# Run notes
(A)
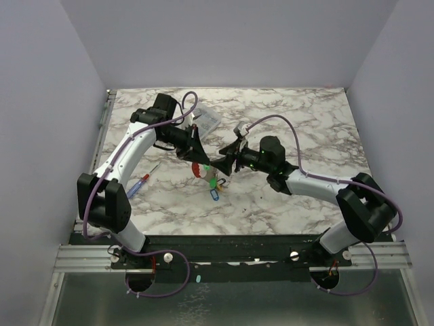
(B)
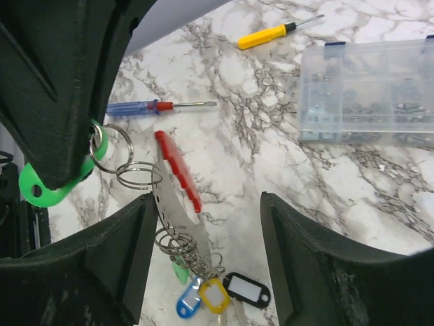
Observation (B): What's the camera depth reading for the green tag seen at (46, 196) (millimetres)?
122 mm
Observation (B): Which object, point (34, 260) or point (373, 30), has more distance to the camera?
point (373, 30)
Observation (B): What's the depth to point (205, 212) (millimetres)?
331 mm
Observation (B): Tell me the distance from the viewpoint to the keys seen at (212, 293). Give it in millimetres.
259 mm
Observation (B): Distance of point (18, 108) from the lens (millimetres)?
111 mm
